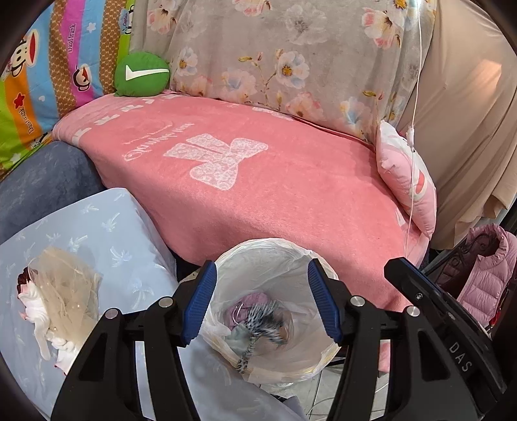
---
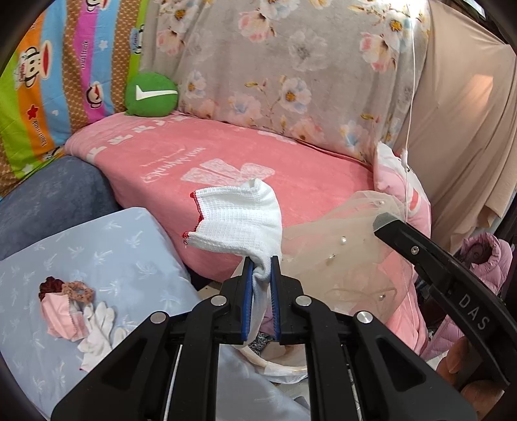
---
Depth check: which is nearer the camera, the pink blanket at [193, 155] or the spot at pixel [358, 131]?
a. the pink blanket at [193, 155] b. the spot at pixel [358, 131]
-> a. the pink blanket at [193, 155]
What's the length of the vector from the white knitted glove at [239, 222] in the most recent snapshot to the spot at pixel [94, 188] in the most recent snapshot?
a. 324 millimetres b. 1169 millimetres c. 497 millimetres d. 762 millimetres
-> d. 762 millimetres
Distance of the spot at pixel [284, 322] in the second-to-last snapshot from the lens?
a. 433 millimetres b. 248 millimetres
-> a. 433 millimetres
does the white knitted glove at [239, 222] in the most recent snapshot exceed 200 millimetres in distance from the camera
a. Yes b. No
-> b. No
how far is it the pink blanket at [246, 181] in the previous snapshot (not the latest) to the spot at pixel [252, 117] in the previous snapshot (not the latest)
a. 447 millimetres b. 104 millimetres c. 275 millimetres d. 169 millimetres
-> a. 447 millimetres
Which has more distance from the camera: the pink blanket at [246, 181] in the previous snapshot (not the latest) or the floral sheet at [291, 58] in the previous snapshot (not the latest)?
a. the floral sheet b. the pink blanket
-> a. the floral sheet
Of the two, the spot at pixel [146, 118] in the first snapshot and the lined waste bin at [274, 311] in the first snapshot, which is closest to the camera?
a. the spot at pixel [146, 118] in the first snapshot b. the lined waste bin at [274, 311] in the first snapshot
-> b. the lined waste bin at [274, 311] in the first snapshot
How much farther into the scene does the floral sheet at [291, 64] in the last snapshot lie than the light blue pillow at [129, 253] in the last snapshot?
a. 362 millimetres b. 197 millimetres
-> a. 362 millimetres
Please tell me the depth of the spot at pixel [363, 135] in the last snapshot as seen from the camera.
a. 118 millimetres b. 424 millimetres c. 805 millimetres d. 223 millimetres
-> c. 805 millimetres
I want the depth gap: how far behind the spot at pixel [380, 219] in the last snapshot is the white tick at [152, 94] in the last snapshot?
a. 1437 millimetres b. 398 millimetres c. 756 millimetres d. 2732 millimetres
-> c. 756 millimetres
